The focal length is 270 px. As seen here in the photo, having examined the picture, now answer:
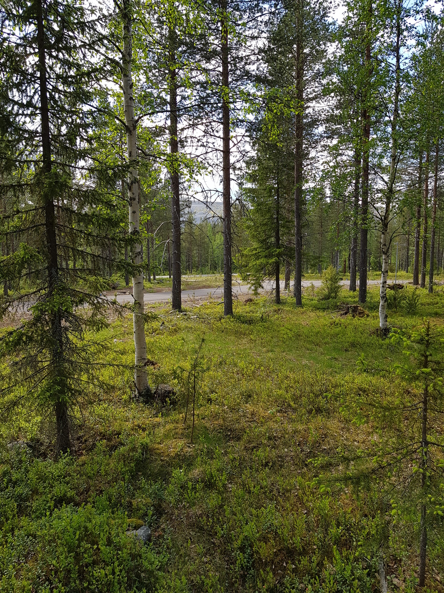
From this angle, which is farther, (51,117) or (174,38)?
(174,38)

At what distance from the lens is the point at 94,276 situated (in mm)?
4324

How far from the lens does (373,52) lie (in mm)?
10922

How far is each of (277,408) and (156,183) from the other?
6.97 meters

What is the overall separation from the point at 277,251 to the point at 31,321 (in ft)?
45.6

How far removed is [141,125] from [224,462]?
8.15m

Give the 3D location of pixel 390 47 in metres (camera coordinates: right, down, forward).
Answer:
(5.78, -8.50, 9.39)

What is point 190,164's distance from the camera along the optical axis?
628 cm

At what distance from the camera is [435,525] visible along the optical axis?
8.30 ft

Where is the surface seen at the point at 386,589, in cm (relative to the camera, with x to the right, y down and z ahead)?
(164, 293, 275)

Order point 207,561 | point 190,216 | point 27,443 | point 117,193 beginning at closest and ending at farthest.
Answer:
1. point 207,561
2. point 27,443
3. point 117,193
4. point 190,216

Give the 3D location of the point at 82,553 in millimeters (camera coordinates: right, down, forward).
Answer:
(-1524, 2799, 2992)

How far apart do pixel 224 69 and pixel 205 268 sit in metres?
60.5

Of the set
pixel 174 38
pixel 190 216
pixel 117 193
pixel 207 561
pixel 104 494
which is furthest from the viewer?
pixel 190 216

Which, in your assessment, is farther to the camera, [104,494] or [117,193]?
[117,193]

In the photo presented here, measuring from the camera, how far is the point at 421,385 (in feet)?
8.14

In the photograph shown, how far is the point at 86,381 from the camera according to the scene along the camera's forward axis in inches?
164

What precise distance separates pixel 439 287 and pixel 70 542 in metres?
27.9

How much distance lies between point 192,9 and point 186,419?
8848mm

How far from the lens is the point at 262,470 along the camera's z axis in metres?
4.41

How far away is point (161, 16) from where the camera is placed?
6621 mm

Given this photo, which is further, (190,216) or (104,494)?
(190,216)

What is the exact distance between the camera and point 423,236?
12734 mm
